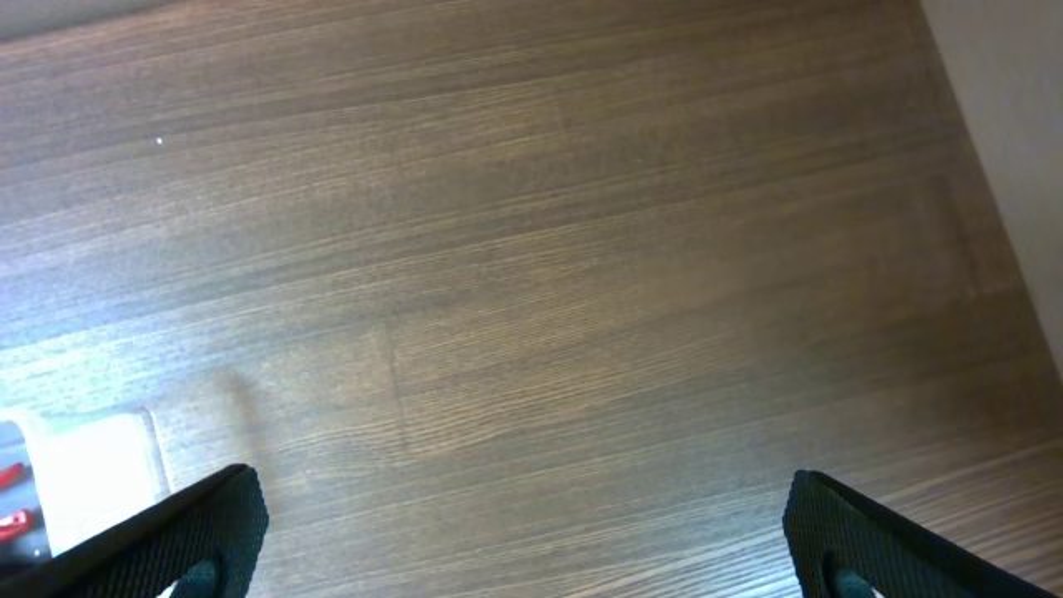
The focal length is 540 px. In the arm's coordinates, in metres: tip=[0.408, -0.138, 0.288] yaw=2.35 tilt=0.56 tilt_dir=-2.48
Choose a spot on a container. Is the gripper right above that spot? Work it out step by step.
Container: at (92, 474)
Where the gripper would land: (497, 396)
Offset right in the image ≈ -0.280 m
Offset up in the image ≈ -0.055 m
Image right, in the arm's axes = (cos(yaw), sin(yaw)) = (cos(2.35), sin(2.35)) = (-0.703, 0.711)
Image up, in the arm's axes = (-sin(yaw), cos(yaw)) = (-0.711, -0.703)
Move = offset right × image right + offset up × image up = -0.280 × (-0.703, 0.711) + (-0.055) × (-0.711, -0.703) = (0.236, -0.160) m
New position = tip + move = (0.408, -0.138) + (0.236, -0.160) = (0.644, -0.298) m
Length of the move = √(0.236² + (-0.160)²) = 0.285 m
Lined up (within 0.02 m)? 0.285 ≥ 0.02, so no
